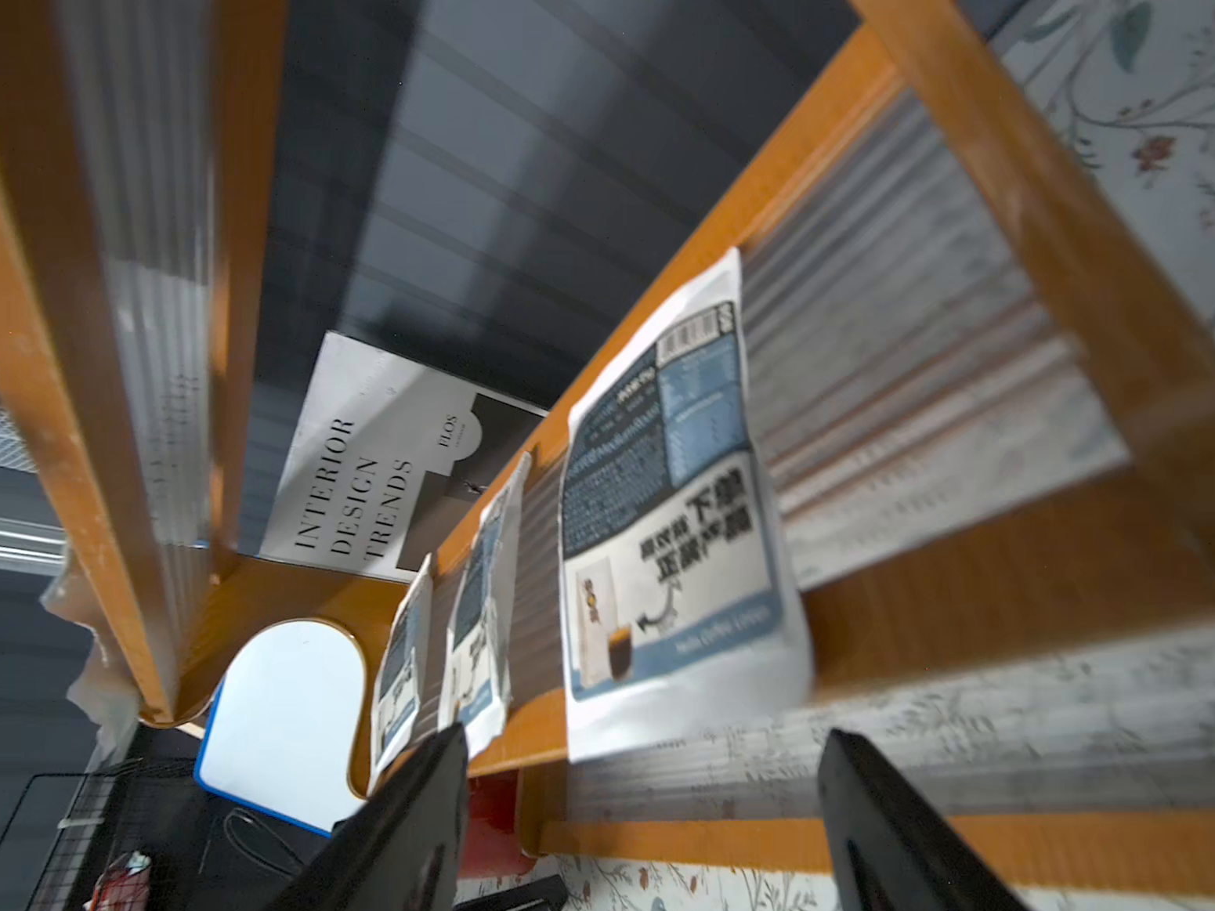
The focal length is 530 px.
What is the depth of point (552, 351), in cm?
49.2
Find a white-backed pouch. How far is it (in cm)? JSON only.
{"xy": [681, 612], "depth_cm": 13.4}
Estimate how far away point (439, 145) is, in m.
0.35
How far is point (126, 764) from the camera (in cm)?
62.2
